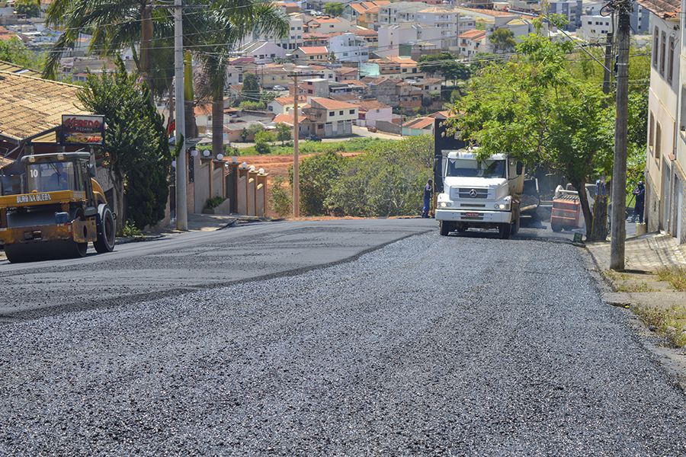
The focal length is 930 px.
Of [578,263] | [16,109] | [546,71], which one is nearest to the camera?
[578,263]

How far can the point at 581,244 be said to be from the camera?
99.0ft

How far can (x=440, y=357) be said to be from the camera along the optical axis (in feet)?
37.9

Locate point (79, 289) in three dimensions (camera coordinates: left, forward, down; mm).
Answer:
(4532, 15969, 1056)

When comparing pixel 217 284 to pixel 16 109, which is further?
pixel 16 109

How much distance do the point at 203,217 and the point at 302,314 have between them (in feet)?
103

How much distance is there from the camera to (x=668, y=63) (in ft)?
105

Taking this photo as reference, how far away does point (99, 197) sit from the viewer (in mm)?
25734

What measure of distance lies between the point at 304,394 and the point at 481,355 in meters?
2.86

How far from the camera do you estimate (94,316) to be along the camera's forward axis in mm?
13406

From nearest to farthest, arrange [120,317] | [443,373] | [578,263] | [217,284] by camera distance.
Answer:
[443,373], [120,317], [217,284], [578,263]

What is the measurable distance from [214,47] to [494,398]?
38553mm

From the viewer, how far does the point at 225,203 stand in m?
51.2

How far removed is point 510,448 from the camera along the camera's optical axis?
857cm

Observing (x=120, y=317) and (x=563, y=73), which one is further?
(x=563, y=73)

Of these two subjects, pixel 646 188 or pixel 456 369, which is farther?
pixel 646 188

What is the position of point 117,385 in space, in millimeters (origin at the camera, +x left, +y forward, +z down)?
(2458, 10094, 1704)

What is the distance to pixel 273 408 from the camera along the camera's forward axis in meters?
9.42

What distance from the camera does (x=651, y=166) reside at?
3709cm

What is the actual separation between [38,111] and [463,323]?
2649 centimetres

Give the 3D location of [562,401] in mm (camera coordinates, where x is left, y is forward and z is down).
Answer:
(-2360, 9992, 1867)

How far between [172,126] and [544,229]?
59.1ft

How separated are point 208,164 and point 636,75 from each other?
1146 inches
